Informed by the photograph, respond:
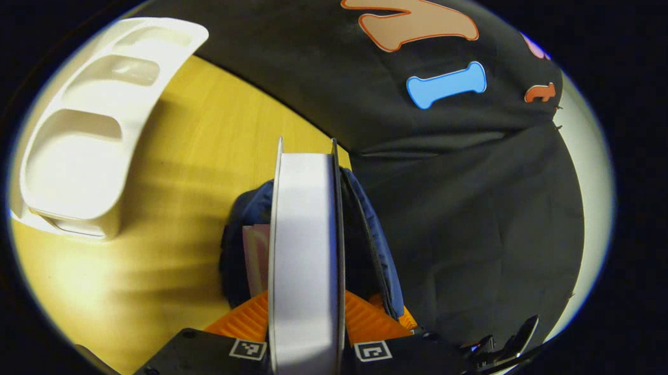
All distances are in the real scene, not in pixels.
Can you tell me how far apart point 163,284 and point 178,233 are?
89 mm

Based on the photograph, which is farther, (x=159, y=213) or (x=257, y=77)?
(x=257, y=77)

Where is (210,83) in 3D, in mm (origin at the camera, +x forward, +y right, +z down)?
(337, -263, -277)

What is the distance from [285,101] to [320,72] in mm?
161

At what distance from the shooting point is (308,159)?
13.6cm

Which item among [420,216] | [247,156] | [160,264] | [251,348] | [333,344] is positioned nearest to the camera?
[251,348]

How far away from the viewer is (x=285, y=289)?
0.085 m

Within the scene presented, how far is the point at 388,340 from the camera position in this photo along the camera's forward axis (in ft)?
0.198

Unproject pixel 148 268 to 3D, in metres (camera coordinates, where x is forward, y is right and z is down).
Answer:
(0.160, -0.239, 0.113)

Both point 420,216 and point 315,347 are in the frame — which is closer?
point 315,347

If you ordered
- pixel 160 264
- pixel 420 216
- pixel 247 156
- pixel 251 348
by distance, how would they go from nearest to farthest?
pixel 251 348
pixel 160 264
pixel 247 156
pixel 420 216

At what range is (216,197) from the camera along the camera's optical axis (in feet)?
0.974

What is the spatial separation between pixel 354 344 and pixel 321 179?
10.5 centimetres

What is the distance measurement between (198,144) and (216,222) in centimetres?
15.8

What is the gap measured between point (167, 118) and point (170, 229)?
21.4 centimetres

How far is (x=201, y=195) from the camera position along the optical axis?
272 millimetres

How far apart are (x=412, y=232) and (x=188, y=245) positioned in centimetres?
75.6

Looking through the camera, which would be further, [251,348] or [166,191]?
[166,191]

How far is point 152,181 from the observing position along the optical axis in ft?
0.671

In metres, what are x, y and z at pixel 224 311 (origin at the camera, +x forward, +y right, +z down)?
(0.224, -0.165, 0.217)

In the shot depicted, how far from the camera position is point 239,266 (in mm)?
241

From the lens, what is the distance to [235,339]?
5.4 cm

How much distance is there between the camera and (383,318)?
0.084m
